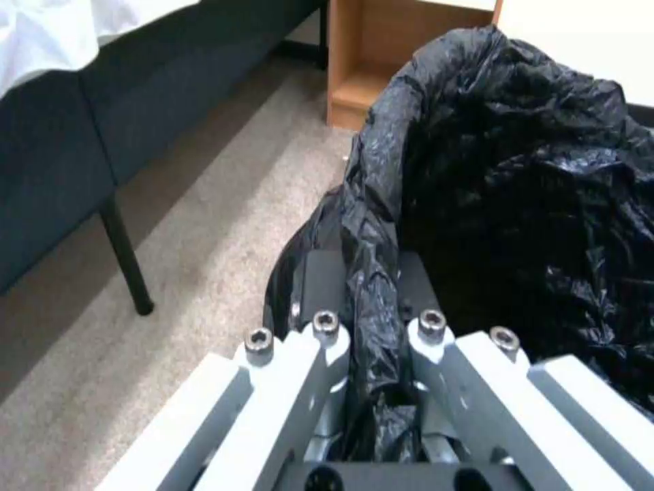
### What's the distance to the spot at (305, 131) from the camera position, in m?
0.966 m.

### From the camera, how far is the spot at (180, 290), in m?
0.600 m.

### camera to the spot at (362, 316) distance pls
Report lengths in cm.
9.5 cm.

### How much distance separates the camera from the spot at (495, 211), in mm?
197 mm.

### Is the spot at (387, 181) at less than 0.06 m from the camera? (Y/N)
N.

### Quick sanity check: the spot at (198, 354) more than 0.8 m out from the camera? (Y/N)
N.

